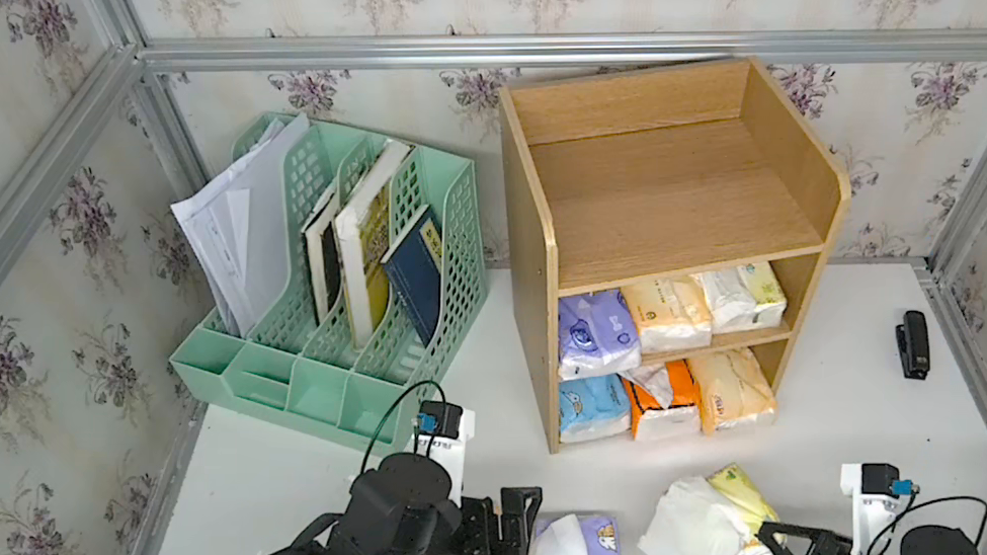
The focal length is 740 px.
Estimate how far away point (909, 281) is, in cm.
121.8
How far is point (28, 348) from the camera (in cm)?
80.0
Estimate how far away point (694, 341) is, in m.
0.880
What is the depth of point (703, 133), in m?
0.933
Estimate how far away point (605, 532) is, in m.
0.873
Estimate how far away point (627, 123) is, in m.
0.923
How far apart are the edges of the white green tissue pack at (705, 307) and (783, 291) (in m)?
0.099
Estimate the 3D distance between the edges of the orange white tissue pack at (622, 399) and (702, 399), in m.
0.104
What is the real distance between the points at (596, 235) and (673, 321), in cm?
14.5
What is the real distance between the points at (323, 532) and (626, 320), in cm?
43.2
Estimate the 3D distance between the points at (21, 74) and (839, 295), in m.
1.144
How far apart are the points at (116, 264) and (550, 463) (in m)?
0.622
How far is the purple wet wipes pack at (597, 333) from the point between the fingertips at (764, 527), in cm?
27.7
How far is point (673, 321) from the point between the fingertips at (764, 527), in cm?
25.1
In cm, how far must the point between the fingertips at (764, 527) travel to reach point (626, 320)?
27.4
